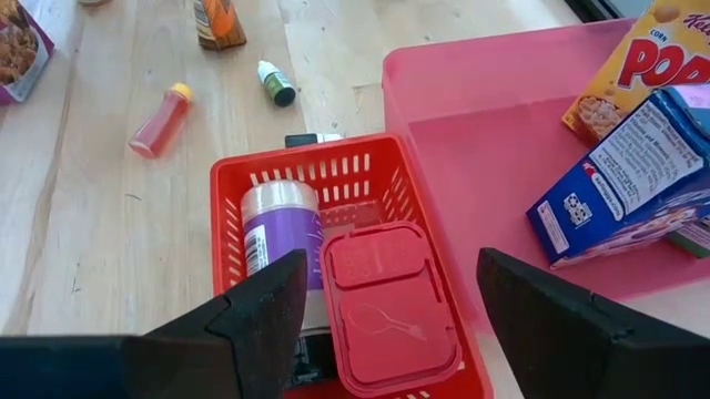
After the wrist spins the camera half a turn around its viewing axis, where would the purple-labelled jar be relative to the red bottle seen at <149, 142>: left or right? left
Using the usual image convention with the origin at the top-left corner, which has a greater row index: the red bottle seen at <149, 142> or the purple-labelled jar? the purple-labelled jar
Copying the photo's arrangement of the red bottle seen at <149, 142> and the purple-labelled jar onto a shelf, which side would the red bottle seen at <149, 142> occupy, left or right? left
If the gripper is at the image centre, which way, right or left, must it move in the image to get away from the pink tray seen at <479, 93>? left
